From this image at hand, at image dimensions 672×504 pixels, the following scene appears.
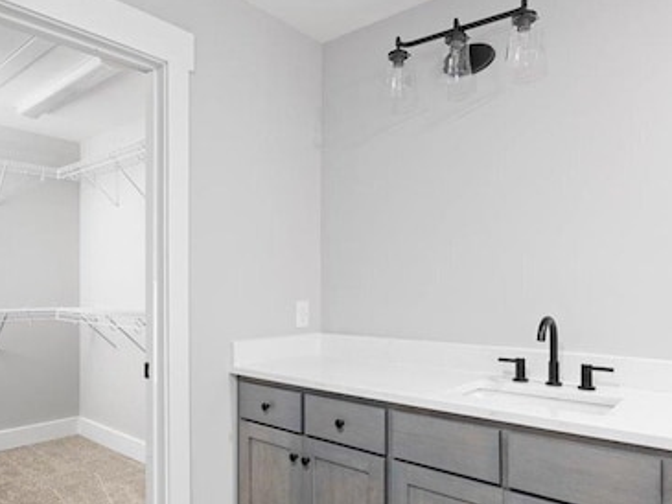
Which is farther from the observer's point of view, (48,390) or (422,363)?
(48,390)

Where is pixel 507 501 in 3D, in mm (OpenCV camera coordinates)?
(470, 690, 1440)

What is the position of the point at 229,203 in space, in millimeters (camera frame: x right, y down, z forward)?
(-448, -198, 2227)

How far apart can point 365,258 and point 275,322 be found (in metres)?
0.52

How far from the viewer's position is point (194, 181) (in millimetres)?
2091

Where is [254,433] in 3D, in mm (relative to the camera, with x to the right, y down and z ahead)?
(-330, 737, 2096)

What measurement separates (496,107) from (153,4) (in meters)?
1.35

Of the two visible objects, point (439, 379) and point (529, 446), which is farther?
point (439, 379)

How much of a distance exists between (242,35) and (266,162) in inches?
21.1

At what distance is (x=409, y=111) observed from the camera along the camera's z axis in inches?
95.4

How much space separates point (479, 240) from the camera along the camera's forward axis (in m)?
2.20

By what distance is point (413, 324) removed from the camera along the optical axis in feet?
7.71

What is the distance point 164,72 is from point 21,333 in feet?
9.88

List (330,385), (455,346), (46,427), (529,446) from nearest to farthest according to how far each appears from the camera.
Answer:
1. (529,446)
2. (330,385)
3. (455,346)
4. (46,427)

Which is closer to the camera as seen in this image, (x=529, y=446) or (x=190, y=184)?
(x=529, y=446)

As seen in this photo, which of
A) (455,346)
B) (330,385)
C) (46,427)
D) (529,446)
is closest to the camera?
(529,446)

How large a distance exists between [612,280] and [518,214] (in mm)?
416

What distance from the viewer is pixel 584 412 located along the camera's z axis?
1.62 metres

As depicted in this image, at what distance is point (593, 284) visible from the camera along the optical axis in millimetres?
1912

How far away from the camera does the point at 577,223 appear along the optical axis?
77.5 inches

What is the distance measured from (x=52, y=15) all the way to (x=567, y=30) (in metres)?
1.75

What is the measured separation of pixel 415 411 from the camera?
165 centimetres

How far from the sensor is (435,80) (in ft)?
7.72
